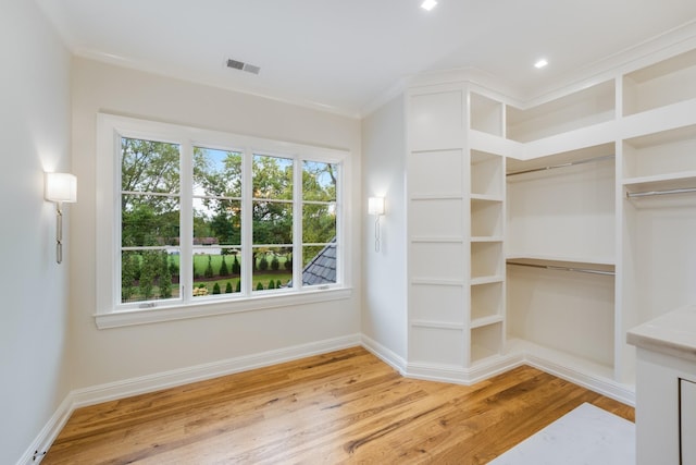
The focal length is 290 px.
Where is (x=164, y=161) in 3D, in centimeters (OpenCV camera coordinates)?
(-171, -66, 273)

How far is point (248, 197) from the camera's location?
3.07 m

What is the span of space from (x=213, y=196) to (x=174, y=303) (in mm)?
1074

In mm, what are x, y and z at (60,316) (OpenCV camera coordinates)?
(-2108, 614, 2143)

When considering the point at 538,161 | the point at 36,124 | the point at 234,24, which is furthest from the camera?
the point at 538,161

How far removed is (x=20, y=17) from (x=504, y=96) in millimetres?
3684

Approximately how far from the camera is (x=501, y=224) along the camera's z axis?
2.96m

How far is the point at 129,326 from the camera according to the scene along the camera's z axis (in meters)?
2.51

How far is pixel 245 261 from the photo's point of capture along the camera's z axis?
10.0 feet

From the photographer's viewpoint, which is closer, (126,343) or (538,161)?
(126,343)

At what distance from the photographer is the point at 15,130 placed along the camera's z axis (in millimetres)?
1611

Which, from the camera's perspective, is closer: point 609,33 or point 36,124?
point 36,124

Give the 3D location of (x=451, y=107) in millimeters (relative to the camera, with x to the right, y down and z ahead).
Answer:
(980, -1180, 2758)

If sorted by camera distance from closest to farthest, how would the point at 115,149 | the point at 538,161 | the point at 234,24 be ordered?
the point at 234,24
the point at 115,149
the point at 538,161

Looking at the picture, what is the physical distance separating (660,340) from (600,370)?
234 centimetres

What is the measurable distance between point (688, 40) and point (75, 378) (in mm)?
5264

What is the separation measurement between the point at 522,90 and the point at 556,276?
1994mm

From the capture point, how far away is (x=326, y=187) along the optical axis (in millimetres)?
3555

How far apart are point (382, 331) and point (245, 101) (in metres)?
2.85

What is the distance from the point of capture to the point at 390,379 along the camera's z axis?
110 inches

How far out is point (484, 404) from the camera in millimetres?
2377

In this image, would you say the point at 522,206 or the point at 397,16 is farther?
the point at 522,206

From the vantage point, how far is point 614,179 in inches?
104
